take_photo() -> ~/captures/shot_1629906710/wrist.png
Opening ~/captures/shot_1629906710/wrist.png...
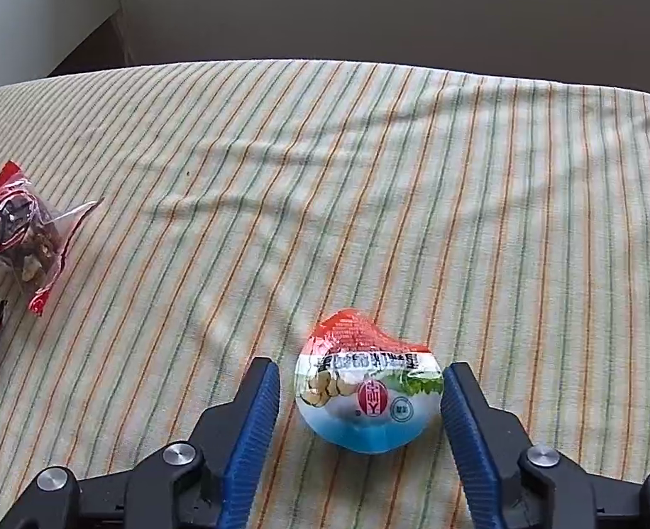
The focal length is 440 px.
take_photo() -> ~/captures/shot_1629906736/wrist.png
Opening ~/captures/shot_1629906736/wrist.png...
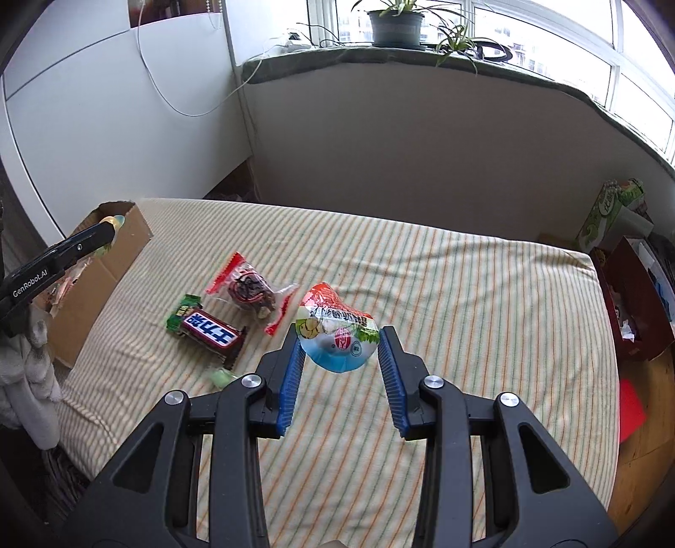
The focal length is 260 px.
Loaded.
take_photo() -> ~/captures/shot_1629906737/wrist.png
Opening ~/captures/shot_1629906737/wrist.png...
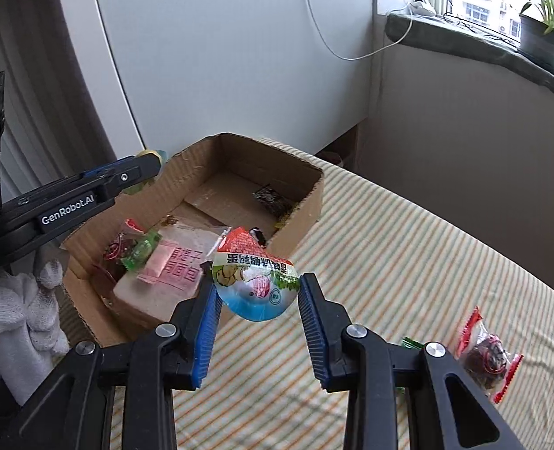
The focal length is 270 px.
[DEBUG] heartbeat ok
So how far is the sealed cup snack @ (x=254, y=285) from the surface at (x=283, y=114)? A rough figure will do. approximately 43 centimetres
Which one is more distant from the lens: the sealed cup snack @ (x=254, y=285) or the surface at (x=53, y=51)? the surface at (x=53, y=51)
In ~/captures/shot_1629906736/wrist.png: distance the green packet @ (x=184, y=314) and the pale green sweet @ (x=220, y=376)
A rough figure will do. approximately 9 centimetres
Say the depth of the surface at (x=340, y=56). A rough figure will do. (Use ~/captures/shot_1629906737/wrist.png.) approximately 50 centimetres
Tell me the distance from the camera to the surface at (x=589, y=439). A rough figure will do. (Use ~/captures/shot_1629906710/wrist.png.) approximately 11 centimetres
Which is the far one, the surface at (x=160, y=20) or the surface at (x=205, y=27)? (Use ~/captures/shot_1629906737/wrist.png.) the surface at (x=205, y=27)
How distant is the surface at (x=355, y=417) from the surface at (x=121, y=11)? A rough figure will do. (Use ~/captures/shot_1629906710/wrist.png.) approximately 85 centimetres
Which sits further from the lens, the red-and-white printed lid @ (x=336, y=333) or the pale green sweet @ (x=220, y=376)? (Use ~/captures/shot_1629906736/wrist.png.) the pale green sweet
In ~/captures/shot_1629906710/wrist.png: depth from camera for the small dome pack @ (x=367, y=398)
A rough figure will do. approximately 11 centimetres
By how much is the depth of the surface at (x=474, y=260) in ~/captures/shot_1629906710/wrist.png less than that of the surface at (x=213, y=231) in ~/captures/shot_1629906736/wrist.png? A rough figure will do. 17 centimetres
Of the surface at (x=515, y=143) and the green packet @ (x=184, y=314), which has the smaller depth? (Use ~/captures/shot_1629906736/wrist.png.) the green packet @ (x=184, y=314)
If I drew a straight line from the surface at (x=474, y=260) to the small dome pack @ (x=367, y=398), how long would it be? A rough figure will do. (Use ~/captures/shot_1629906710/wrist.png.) approximately 7 centimetres
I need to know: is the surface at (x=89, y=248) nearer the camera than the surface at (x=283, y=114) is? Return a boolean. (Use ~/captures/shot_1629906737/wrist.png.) true
